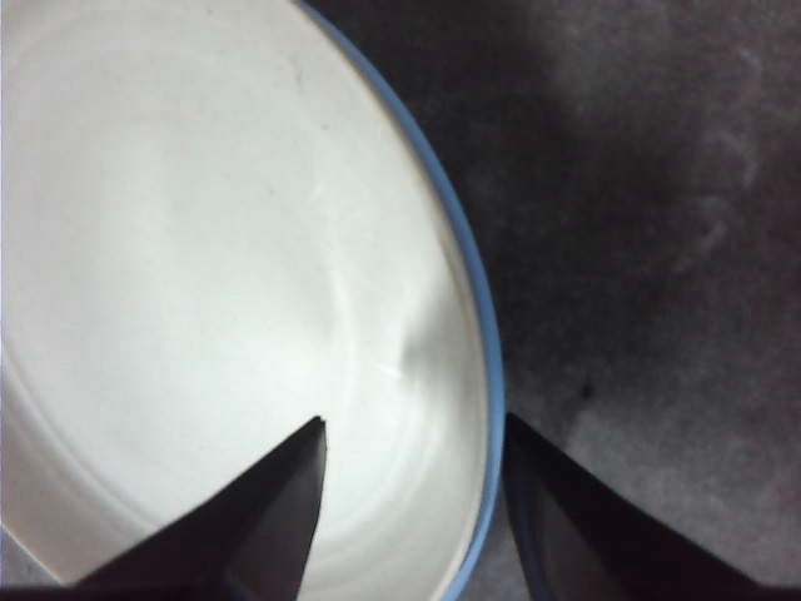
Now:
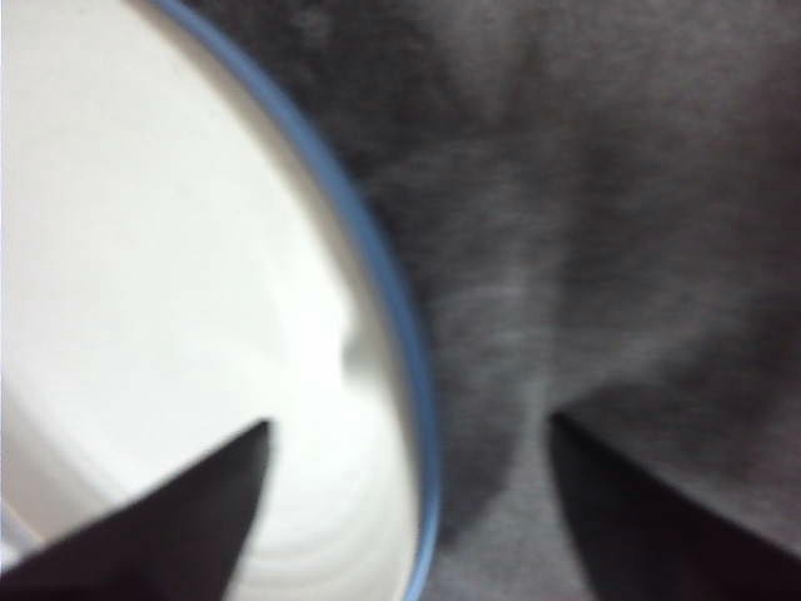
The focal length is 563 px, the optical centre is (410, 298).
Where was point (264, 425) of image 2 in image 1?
on the gripper
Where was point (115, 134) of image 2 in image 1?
out of view
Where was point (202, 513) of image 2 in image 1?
on the gripper
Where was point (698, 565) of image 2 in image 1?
on the gripper
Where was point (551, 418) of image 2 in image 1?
on the gripper
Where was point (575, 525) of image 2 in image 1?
on the gripper
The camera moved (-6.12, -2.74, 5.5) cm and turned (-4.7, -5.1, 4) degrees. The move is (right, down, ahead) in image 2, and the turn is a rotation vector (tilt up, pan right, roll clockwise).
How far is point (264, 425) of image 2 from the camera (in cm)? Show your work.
Same point in image 1: it moves with the camera, so can't triangulate
Estimated depth ≈ 11.8 cm
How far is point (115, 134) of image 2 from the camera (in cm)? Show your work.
Same point in image 1: out of view, so can't triangulate
Estimated depth ≈ 14.3 cm
